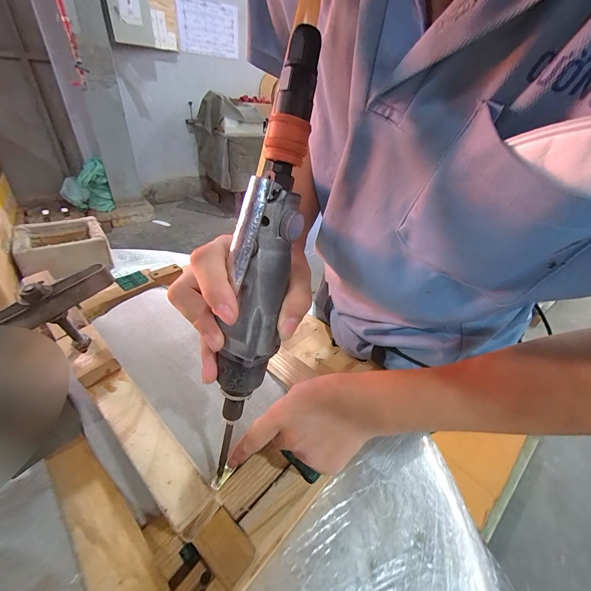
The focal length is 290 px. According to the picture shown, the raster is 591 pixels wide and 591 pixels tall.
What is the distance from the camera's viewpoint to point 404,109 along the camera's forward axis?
6.94 inches

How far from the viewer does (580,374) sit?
0.209 m

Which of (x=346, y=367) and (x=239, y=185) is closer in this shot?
(x=346, y=367)

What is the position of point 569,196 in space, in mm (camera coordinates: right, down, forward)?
(115, -41, 120)

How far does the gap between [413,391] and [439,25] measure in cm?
25.8

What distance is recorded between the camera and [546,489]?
1.135 m

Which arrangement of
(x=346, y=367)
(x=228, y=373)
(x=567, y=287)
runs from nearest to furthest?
1. (x=567, y=287)
2. (x=228, y=373)
3. (x=346, y=367)

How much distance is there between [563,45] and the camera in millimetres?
121

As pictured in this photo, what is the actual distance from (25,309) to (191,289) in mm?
168

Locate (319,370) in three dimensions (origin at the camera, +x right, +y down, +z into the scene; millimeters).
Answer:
(40, 123, 470)

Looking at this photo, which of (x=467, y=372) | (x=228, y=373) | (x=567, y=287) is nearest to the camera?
(x=567, y=287)

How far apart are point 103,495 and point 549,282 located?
40.7 cm

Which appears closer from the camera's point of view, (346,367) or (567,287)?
(567,287)

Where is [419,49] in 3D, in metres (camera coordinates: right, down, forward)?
(0.063, -0.125, 0.146)

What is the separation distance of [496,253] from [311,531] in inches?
13.12

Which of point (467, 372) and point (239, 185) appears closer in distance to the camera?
point (467, 372)

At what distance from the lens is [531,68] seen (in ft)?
0.426

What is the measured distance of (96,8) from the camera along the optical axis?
1793 millimetres

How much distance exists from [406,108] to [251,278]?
143 millimetres

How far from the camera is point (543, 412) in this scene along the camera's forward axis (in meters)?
0.217

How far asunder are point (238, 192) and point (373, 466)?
9.003 ft

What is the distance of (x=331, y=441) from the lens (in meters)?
0.267

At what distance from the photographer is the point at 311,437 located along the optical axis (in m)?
0.266
